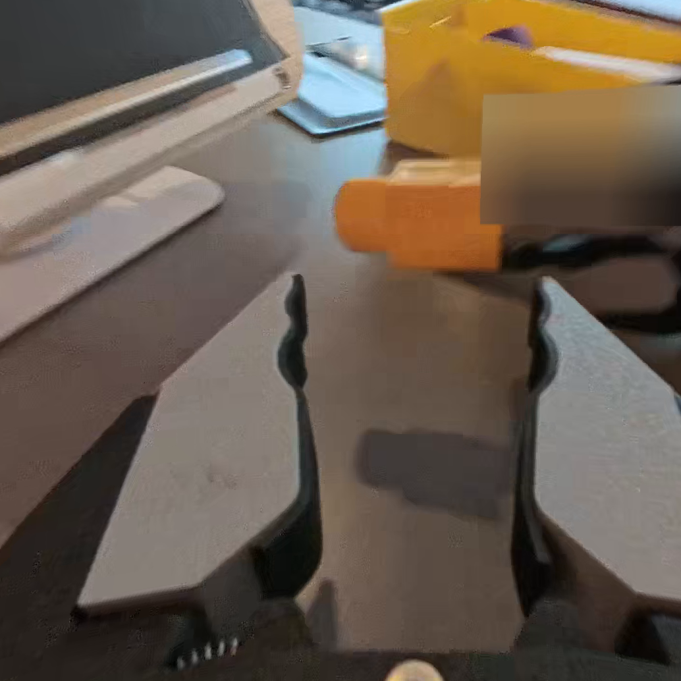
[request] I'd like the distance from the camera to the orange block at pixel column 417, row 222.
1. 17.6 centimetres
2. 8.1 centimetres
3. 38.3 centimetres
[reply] 1
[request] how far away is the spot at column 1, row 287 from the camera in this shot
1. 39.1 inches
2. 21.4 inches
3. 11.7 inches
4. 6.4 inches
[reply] 3
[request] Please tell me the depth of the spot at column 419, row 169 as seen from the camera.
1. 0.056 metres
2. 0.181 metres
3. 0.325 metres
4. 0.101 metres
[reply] 2
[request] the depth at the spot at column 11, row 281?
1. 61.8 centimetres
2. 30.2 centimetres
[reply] 2
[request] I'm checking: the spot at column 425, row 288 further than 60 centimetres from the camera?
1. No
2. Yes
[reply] 1
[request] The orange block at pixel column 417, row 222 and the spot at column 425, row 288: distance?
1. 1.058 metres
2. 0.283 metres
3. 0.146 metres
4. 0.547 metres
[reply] 3
